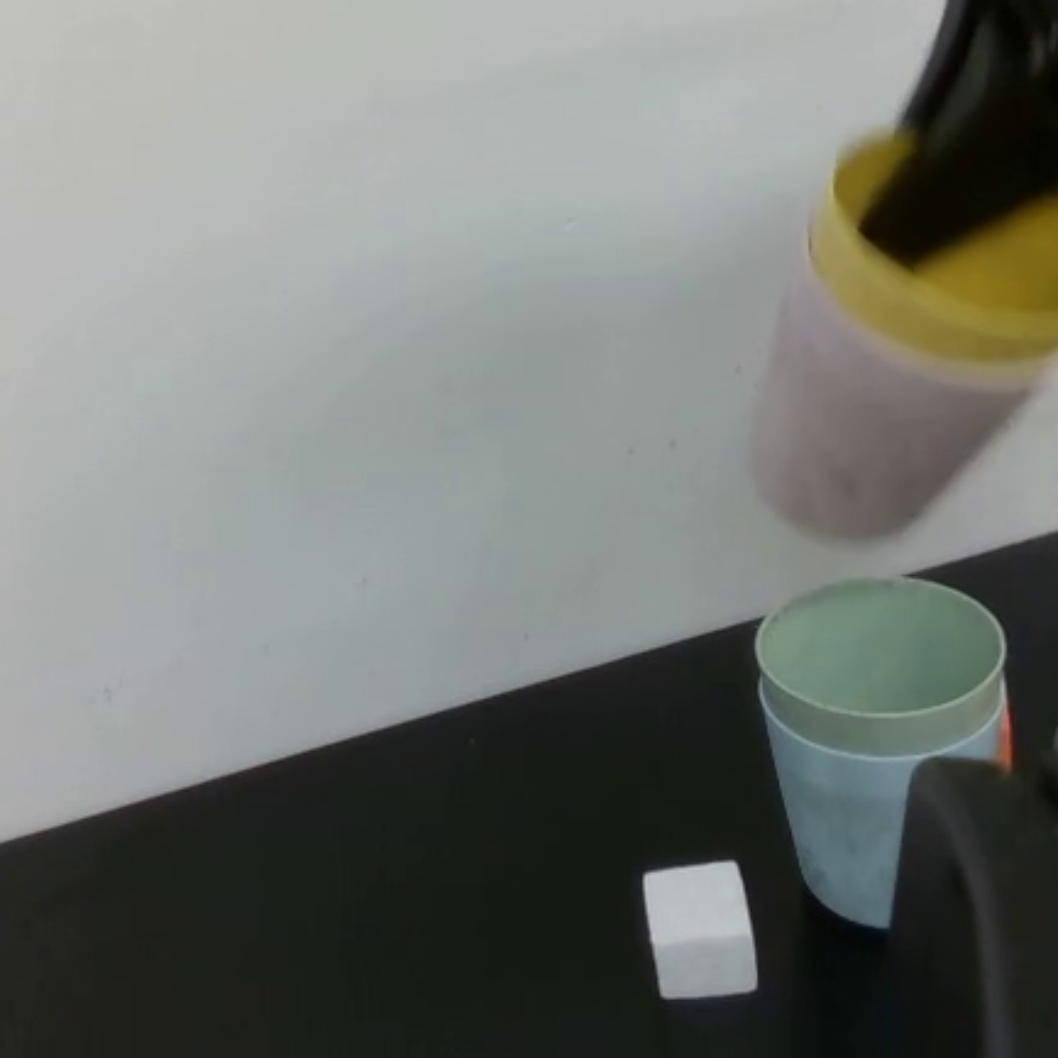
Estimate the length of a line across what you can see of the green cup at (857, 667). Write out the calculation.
True size ≈ 7.8 cm
Endpoints: (761, 667), (1000, 667)
Size in pixels = 1000 − 761 = 239 px
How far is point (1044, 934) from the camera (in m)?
0.087
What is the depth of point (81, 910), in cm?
61.2
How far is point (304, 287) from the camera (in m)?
0.587
